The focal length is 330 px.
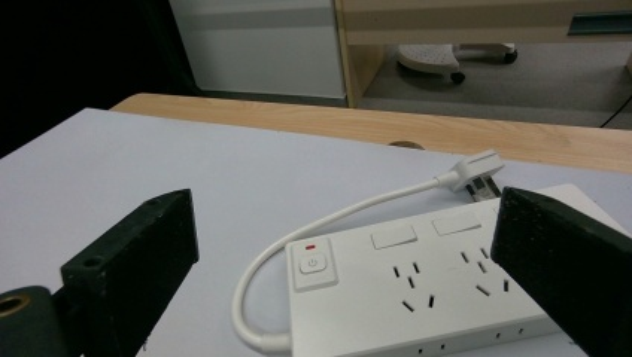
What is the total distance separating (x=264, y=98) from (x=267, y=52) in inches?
10.20

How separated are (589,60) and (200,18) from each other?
196.9 centimetres

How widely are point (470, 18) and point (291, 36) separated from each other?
740mm

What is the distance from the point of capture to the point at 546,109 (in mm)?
1391

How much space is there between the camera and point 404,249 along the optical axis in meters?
0.215

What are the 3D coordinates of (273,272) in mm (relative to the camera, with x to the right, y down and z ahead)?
(-32, 73, 248)

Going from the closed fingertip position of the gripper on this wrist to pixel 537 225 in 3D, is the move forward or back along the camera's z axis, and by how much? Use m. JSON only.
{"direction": "back", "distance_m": 0.033}

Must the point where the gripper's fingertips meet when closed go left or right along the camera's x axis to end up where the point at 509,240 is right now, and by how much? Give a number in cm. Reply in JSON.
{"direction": "right", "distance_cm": 4.5}

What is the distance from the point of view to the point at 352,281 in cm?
20.4

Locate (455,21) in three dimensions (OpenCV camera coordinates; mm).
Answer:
(529, -594, 1217)

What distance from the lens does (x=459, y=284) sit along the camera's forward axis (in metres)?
0.191

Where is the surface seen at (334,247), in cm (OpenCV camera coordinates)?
(1.3, 4.9, 22.6)

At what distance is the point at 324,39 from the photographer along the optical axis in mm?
1429

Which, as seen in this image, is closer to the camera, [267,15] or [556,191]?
[556,191]

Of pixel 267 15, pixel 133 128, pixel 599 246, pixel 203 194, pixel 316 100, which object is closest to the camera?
pixel 599 246

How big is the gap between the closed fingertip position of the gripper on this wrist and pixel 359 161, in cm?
22.3

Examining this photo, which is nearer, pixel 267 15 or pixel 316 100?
pixel 267 15

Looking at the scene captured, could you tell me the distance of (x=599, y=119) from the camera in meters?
1.288

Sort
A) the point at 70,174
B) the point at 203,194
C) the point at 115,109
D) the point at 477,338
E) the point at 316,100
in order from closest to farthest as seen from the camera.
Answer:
the point at 477,338
the point at 203,194
the point at 70,174
the point at 115,109
the point at 316,100

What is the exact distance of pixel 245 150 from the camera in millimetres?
384

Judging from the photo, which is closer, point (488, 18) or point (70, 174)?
point (70, 174)

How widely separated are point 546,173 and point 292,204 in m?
0.222

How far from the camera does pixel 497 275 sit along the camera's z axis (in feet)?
0.626

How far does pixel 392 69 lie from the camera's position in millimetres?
1918

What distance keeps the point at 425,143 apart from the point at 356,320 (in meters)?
0.244

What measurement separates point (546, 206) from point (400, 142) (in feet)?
1.016

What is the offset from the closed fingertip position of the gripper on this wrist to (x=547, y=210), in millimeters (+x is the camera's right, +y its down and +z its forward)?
(47, 1, -36)
